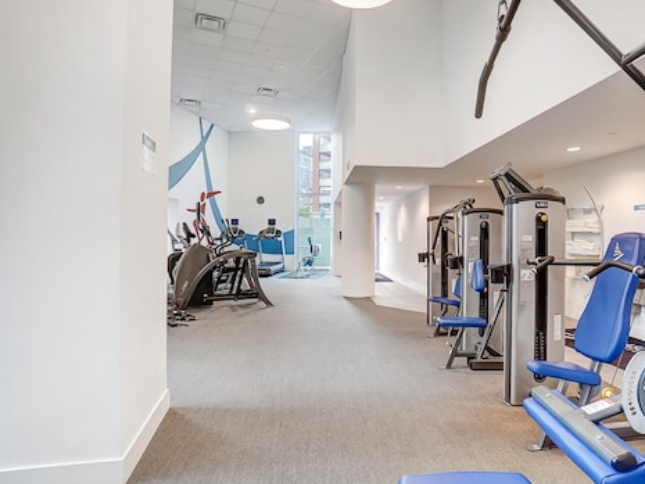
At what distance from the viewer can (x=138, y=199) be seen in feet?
7.53

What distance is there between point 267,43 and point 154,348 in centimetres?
634

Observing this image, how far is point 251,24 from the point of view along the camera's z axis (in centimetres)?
687

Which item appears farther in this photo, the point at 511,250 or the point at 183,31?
the point at 183,31

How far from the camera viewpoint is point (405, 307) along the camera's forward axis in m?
7.39

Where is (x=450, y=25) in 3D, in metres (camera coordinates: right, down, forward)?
(1.81, -3.03, 5.84)

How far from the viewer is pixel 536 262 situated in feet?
8.89

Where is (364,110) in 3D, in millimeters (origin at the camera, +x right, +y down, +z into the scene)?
(646, -1947, 6278)

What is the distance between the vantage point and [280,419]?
2.73m

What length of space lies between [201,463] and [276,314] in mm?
4549

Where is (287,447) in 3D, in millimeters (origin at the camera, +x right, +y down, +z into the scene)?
(-185, 1156, 2355)

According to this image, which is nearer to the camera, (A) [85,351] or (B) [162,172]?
(A) [85,351]

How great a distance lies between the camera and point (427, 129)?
6221 mm

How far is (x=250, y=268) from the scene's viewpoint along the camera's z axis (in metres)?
7.74

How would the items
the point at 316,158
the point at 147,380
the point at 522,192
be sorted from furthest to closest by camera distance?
1. the point at 316,158
2. the point at 522,192
3. the point at 147,380

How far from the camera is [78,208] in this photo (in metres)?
2.04

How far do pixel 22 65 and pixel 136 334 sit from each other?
1331 mm

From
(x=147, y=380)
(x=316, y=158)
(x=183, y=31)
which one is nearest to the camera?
(x=147, y=380)

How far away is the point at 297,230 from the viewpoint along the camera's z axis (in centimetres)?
1514

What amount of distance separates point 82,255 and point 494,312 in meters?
2.94

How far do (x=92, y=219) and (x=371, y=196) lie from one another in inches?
270

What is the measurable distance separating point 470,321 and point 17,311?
3275mm

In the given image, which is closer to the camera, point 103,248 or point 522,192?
point 103,248
